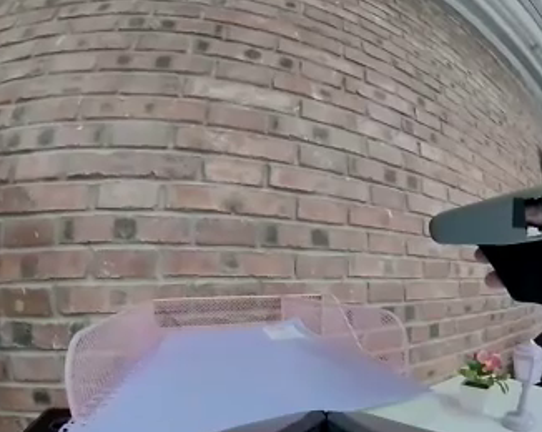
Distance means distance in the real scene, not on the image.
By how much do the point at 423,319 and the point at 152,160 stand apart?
71.7 centimetres

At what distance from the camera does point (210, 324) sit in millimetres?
419

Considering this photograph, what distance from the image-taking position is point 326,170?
55.5cm

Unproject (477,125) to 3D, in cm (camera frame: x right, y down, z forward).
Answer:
(78.2, -42.0, 81.0)

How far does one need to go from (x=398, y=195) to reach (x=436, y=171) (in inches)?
7.72

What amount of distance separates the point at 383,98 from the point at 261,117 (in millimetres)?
363

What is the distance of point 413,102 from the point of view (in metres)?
0.70

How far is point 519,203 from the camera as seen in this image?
111mm

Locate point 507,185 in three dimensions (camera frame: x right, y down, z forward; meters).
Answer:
(0.984, -0.204, 0.811)

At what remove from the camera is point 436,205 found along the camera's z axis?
25.05 inches

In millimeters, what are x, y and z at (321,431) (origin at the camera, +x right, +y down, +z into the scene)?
(17, 85, 75)

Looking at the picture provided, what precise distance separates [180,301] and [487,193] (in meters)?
1.04

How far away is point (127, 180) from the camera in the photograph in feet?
1.47

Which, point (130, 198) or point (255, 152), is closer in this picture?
point (130, 198)

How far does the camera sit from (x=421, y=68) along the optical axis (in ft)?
2.50

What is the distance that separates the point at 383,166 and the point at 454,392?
639mm

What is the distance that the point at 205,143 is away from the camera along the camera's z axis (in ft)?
1.64

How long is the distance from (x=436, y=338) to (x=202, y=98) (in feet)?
2.69

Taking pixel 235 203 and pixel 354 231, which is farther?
pixel 354 231

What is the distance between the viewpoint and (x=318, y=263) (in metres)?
0.50

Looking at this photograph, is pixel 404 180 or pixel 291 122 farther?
pixel 404 180
